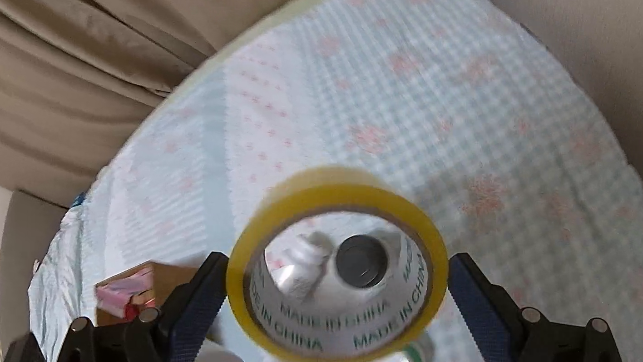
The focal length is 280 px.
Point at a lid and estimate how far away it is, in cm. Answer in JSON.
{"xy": [360, 263], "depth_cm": 23.5}
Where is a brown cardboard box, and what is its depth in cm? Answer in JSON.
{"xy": [166, 275], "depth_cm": 29.7}
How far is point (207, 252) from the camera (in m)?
0.367
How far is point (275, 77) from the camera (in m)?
0.423
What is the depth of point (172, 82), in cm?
67.8
